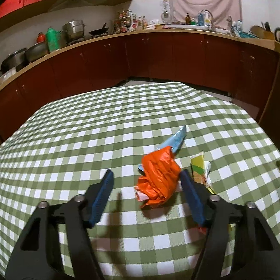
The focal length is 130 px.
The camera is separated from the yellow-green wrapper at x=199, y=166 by 13 cm.
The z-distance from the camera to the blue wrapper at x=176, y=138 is 16 cm.
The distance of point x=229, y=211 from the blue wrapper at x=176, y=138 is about 12 cm.
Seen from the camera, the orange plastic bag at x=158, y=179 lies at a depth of 11 cm.
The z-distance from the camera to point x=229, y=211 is 6 cm.
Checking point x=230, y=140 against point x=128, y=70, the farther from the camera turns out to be point x=128, y=70.
